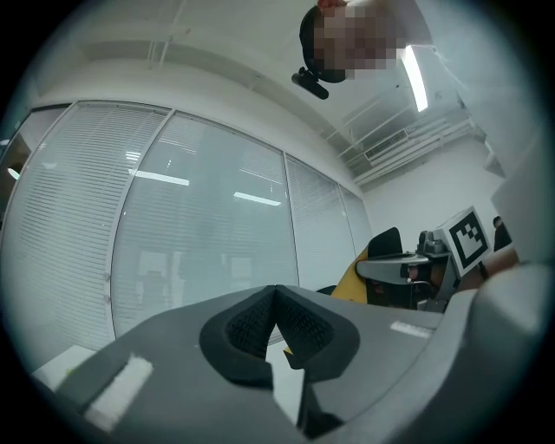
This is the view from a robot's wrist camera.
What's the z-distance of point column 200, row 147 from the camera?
74.1 cm.
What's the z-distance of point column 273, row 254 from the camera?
82.8 cm.
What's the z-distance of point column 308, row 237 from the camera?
107.5 cm.
